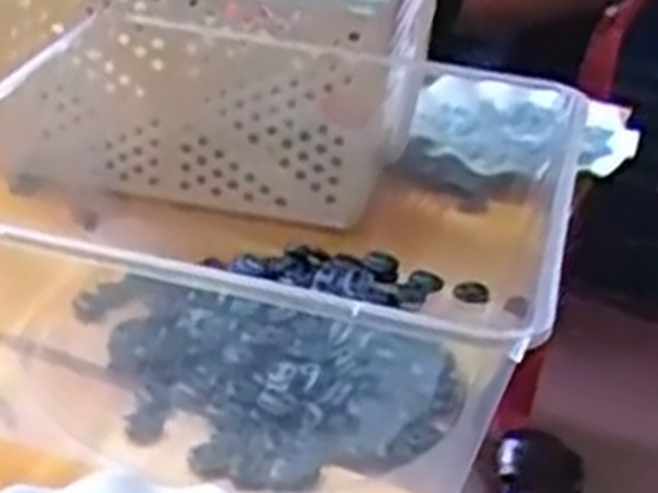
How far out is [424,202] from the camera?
92.0 cm

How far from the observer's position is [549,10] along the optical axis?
147.6 centimetres

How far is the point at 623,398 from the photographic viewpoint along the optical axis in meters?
1.58

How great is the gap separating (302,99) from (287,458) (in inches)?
10.86

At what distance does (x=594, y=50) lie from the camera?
5.062 feet

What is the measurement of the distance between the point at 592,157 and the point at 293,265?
323 millimetres

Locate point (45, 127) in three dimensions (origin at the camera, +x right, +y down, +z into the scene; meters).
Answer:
(-0.196, -0.083, 0.832)

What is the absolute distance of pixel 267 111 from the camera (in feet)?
2.66

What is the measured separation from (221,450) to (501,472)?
83.1cm

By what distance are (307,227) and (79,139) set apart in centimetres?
17.1

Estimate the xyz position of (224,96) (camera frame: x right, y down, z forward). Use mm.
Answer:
(-70, -98, 808)

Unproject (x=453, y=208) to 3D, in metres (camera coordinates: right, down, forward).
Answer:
(0.089, -0.026, 0.919)

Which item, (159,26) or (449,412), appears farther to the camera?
(159,26)

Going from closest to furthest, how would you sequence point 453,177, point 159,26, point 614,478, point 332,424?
1. point 332,424
2. point 159,26
3. point 453,177
4. point 614,478

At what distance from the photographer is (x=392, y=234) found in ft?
3.13

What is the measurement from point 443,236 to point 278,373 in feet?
1.02

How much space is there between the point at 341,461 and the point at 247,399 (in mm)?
62

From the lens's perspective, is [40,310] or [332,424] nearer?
[332,424]

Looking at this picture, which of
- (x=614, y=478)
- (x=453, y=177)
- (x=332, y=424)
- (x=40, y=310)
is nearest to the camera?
(x=332, y=424)

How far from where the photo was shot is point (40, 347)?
682 mm

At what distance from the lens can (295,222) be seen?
0.86m

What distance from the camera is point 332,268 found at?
767 millimetres
